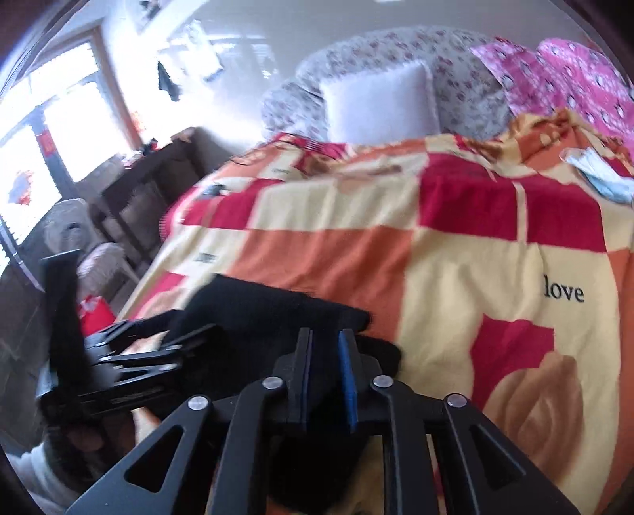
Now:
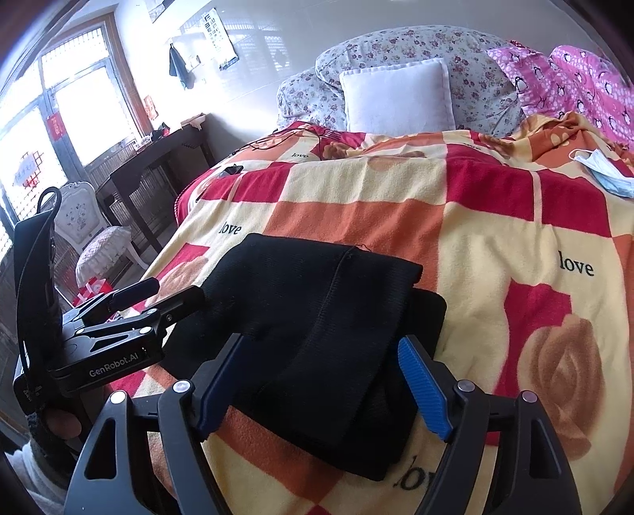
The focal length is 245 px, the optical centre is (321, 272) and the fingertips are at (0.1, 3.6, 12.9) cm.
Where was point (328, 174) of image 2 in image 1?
[297, 199]
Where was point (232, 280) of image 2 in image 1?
[192, 323]
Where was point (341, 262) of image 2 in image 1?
[288, 312]
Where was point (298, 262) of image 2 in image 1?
[251, 308]
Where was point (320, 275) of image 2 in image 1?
[270, 325]
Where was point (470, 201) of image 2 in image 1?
[444, 223]
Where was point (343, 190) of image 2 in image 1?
[310, 216]
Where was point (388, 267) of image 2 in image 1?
[334, 316]
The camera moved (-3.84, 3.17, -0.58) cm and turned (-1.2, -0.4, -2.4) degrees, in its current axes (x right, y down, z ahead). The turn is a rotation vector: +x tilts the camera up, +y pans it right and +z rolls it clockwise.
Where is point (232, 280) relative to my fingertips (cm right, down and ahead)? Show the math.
Same point in image 1: (192, 323)
Lens distortion: too large to triangulate
Depth ≈ 19.9 cm
Right of the camera ≈ -7.6 cm
Down from the camera ≈ 0.7 cm
Offset = (right, down, depth) - fingertips = (-7.6, 0.7, 19.9) - (0.1, 3.6, 12.9) = (-7.7, -2.9, 7.0) cm
Would the fingertips close on that exact spot? no
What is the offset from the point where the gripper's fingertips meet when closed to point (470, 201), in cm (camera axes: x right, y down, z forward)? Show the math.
Same point in image 1: (444, 223)
Lens distortion: too large to triangulate
Depth ≈ 23.4 cm
Right of the camera ≈ 17.1 cm
Down from the camera ≈ -8.2 cm
Offset = (right, down, depth) - fingertips = (17.1, -8.2, 23.4) - (0.1, 3.6, 12.9) = (17.0, -11.8, 10.5) cm
Would the fingertips close on that exact spot? no
